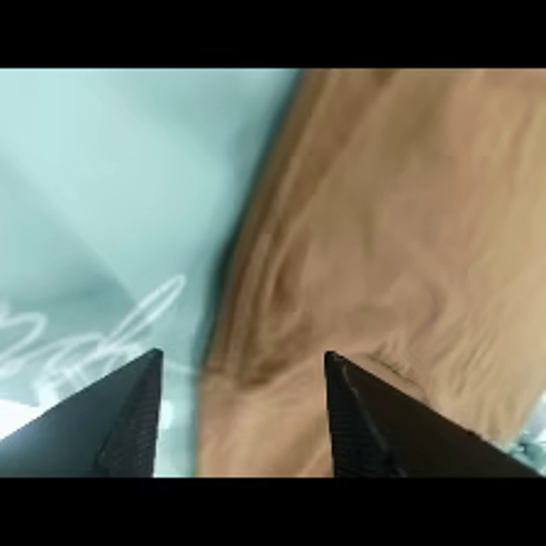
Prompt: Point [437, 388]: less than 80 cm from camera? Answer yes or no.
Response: Yes.

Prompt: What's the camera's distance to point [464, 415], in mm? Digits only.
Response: 491

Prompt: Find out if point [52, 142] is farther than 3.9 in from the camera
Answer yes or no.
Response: Yes.

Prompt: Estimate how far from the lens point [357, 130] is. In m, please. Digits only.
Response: 0.203

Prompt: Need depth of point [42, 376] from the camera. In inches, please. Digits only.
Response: 6.4

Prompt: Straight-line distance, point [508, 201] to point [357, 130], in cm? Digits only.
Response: 16.2

